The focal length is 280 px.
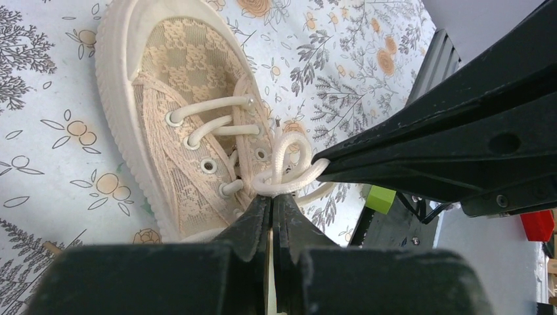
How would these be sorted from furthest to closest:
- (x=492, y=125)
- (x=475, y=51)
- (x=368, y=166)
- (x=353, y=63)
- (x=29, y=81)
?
(x=475, y=51)
(x=353, y=63)
(x=29, y=81)
(x=368, y=166)
(x=492, y=125)

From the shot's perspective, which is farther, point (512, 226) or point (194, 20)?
point (512, 226)

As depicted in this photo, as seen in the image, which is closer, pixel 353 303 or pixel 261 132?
pixel 353 303

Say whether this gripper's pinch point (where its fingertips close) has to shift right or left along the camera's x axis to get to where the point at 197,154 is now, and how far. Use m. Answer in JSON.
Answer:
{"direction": "left", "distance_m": 0.041}

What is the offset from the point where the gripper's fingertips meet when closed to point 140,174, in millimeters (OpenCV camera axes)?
(-73, -11, 3)

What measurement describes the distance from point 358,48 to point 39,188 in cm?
35.3

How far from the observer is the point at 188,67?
0.575 ft

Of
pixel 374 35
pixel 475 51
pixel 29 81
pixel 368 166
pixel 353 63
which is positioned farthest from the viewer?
pixel 475 51

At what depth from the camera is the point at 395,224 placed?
1.089 ft

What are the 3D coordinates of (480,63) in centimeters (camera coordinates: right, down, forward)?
(7.6, -3.7, 10.6)

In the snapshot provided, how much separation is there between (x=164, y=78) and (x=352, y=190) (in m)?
0.216

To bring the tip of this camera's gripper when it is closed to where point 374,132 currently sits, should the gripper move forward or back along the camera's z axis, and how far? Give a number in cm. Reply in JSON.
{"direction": "back", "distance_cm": 2.2}

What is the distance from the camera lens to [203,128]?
15.2 centimetres

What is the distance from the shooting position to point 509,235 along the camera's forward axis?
55.4 cm

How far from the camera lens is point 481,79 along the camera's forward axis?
0.344ft

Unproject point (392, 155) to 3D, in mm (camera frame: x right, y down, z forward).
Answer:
(48, -2, 121)

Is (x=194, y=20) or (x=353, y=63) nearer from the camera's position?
(x=194, y=20)

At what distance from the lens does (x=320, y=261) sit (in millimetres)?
32

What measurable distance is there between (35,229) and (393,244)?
318 millimetres

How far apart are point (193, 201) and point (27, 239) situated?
3.57 inches

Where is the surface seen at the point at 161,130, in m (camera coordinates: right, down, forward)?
(-0.061, -0.015, 0.144)

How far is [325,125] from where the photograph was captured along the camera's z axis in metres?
0.297

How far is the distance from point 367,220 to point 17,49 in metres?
0.312

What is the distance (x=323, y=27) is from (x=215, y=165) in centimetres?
25.3

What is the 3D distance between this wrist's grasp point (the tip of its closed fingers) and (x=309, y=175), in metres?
0.027

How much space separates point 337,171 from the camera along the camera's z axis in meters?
0.136

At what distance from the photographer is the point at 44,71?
0.162 meters
